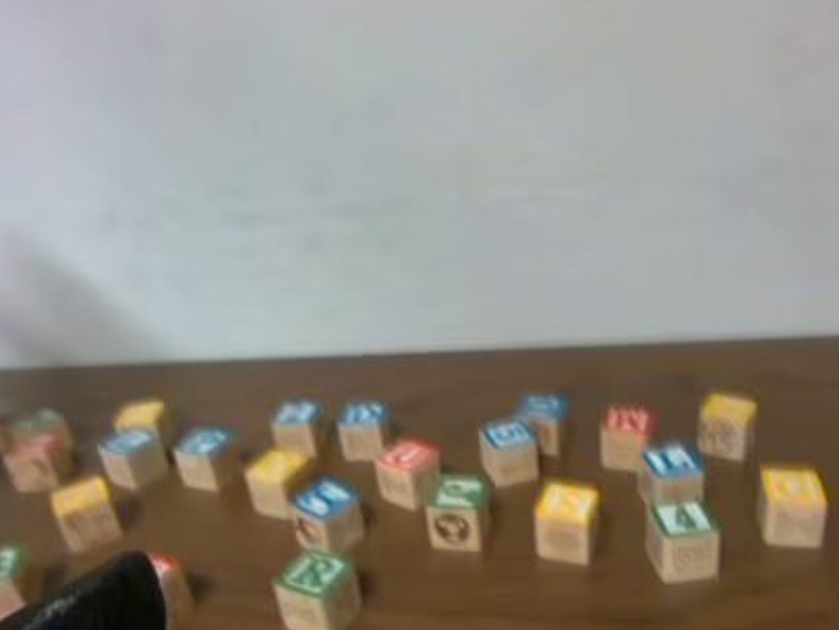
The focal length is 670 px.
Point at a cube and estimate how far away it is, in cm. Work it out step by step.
Pixel: (792, 498)
Endpoints: (792, 467), (792, 546)
Apparent size = 546 - 467 = 79 px
Real size ~ 4.3 cm
Distance = focal length * real size / apparent size = 670 * 4.3 / 79 = 36.5 cm
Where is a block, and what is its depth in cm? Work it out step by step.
Pixel: (317, 591)
Endpoints: (276, 596), (359, 596)
Apparent size = 359 - 276 = 83 px
Real size ~ 4.1 cm
Distance = focal length * real size / apparent size = 670 * 4.1 / 83 = 33.1 cm
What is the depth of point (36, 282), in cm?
65.6
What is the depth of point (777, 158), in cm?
55.1
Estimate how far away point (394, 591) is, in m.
0.365
